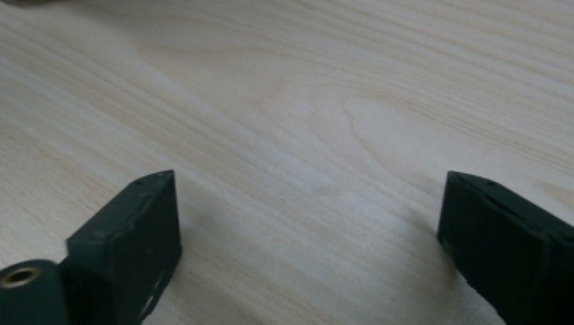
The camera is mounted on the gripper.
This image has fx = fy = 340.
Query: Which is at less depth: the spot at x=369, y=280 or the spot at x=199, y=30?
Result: the spot at x=369, y=280
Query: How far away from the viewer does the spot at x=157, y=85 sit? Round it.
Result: 13 centimeters
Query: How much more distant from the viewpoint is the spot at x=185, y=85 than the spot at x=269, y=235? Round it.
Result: 3 centimeters
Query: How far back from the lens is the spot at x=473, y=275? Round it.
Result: 8 centimeters
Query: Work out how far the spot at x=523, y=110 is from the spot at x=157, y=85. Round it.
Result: 14 centimeters
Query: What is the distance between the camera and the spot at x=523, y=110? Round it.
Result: 13 centimeters
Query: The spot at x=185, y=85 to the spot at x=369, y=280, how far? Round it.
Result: 9 centimeters
